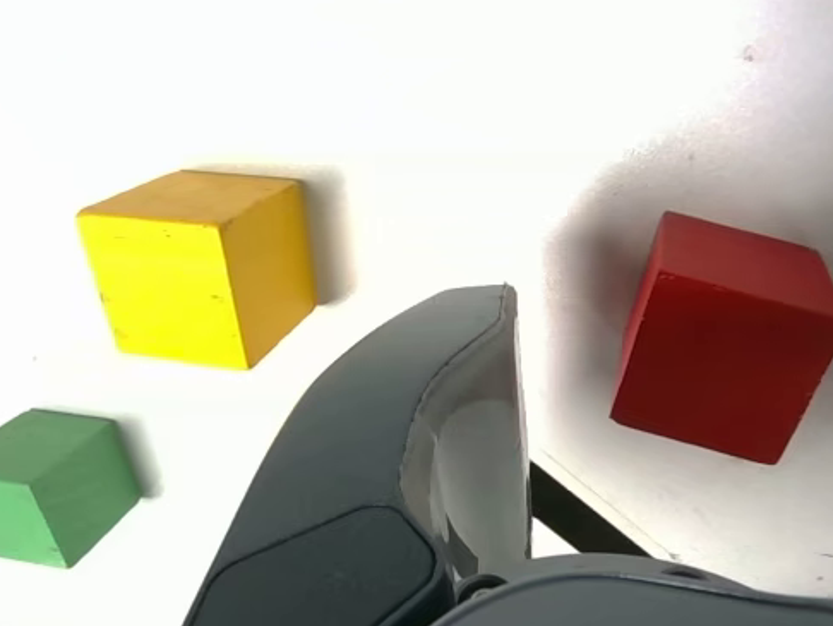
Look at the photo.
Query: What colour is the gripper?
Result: The gripper is dark grey.
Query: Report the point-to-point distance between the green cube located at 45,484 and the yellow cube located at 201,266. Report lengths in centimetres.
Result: Around 12.7 centimeters
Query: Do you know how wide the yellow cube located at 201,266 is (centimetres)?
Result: Around 5.6 centimeters
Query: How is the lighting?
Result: The lighting is bright, with much of the white surface looking washed out.
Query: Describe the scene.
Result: Three painted blocks, one yellow, one green and one red, rest on a white surface. A dark grey gripper reaches in from the bottom of the view, with the yellow and green blocks to its left and the red one to its right.
